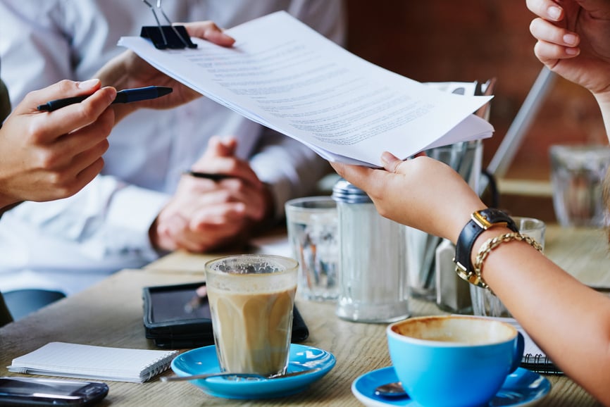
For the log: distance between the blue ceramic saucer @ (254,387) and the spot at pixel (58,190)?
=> 29.7cm
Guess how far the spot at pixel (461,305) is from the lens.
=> 111.1cm
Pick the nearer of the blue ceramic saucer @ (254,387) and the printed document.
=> the blue ceramic saucer
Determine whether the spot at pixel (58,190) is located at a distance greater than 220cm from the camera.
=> nope
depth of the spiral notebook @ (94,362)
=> 95.7cm
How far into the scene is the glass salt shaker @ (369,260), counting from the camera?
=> 108.3cm
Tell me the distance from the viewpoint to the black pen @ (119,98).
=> 99.0cm
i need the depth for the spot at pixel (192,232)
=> 144.1cm
